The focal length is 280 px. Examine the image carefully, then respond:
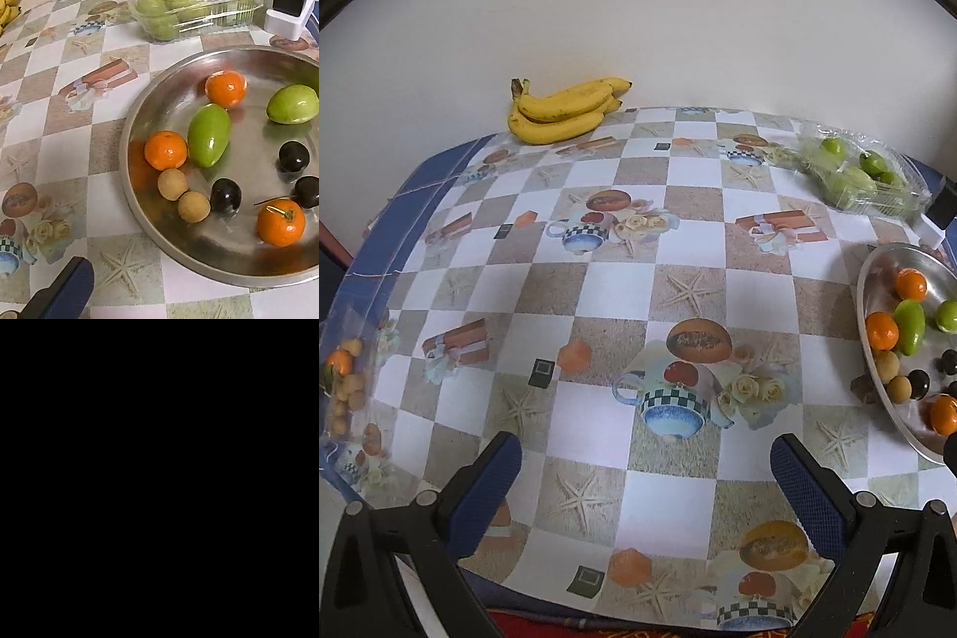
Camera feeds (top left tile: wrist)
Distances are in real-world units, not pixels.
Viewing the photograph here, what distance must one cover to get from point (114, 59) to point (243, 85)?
0.577 ft

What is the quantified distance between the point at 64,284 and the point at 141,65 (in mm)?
284

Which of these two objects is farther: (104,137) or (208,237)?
(104,137)

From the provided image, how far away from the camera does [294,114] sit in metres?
0.220

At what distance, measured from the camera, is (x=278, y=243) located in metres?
0.180

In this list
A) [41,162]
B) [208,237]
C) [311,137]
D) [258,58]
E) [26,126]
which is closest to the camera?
[208,237]

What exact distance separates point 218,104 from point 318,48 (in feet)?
0.568

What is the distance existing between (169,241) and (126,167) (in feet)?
0.231

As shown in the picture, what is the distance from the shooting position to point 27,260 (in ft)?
0.773

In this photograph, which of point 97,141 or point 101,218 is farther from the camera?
point 97,141

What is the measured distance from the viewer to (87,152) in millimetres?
277

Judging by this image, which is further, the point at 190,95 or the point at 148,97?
the point at 190,95

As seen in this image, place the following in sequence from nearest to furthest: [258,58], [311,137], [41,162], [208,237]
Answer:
[208,237]
[311,137]
[258,58]
[41,162]

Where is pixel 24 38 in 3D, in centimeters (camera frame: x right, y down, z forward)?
(-25.7, -22.3, 43.3)

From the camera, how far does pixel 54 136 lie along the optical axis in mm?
298

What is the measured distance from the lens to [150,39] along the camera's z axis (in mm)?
344

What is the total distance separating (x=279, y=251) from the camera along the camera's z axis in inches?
7.48

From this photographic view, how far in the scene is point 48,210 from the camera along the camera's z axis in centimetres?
25.6

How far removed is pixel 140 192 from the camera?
21.5 centimetres

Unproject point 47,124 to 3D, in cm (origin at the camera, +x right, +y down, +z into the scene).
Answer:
(-13.5, -4.3, 31.0)

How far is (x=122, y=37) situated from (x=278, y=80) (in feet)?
0.721

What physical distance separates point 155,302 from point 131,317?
0.024 meters

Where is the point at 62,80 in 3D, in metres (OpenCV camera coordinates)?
(-0.131, -0.105, 0.342)
